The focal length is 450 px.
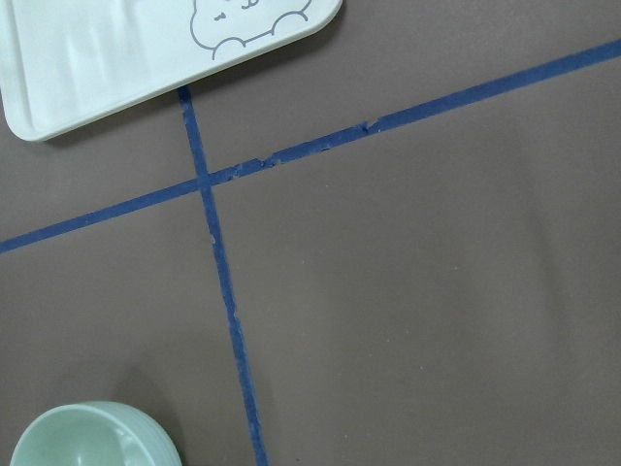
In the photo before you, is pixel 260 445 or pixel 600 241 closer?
pixel 600 241

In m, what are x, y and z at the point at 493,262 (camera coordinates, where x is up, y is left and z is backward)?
(-0.020, -0.115, -0.284)

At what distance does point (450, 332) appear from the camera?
29.1cm

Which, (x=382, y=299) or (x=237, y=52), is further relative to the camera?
(x=237, y=52)

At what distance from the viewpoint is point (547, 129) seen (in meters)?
0.276

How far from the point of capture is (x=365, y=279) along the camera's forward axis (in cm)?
30.8

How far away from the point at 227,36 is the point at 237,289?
0.191 meters

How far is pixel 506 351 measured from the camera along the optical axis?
0.922 ft

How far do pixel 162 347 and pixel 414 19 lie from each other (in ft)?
0.994

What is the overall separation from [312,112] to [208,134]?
0.278 feet

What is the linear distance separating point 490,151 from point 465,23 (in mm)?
86

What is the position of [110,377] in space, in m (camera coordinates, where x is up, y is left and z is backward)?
(-0.119, 0.165, -0.367)

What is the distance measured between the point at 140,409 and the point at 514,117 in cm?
34.8

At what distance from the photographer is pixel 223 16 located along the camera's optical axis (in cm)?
34.1

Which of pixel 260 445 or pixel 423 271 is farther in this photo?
pixel 260 445

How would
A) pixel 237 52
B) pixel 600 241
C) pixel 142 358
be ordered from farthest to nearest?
pixel 142 358
pixel 237 52
pixel 600 241

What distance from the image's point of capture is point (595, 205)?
268 millimetres

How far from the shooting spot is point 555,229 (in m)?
0.274

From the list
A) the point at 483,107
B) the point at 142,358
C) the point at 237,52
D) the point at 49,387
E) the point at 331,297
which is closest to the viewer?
the point at 483,107

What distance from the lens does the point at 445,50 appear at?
295 mm

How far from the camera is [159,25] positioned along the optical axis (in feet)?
1.174

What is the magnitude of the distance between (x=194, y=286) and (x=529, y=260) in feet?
0.776

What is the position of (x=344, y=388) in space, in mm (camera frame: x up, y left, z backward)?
(-109, -23, -310)
